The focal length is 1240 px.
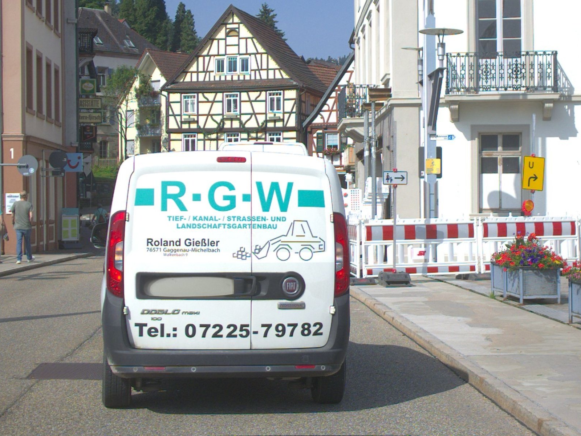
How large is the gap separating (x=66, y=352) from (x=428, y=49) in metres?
14.0

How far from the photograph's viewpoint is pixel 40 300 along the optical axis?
1922 centimetres

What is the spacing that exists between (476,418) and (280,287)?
171 cm

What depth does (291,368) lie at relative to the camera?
8314 mm

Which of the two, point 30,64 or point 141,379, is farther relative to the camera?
point 30,64

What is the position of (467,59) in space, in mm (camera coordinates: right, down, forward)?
(3916, -3489, 27434)

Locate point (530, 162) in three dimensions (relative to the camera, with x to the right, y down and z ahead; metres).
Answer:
(5.30, -1.20, 27.42)

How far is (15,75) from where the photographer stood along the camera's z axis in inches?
1450

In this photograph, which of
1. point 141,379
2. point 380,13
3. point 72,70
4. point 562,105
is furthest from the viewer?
point 72,70

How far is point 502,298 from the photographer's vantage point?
17451 mm

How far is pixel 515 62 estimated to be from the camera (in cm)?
2746

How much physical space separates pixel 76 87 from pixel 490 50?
73.2 ft

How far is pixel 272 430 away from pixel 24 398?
232 cm

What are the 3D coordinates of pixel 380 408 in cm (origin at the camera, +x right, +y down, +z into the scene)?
(66, 139, 914)

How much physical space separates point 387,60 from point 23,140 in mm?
11294

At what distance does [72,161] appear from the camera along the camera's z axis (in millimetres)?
39991

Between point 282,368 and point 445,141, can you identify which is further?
point 445,141

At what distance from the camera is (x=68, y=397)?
9580 millimetres

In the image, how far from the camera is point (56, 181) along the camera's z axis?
3998cm

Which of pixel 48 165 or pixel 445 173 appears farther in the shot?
pixel 48 165

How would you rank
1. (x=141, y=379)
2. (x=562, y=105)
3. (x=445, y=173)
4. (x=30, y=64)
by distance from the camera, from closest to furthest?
(x=141, y=379) < (x=445, y=173) < (x=562, y=105) < (x=30, y=64)

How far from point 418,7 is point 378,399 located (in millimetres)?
19124

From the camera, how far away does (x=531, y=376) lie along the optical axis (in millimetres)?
10052
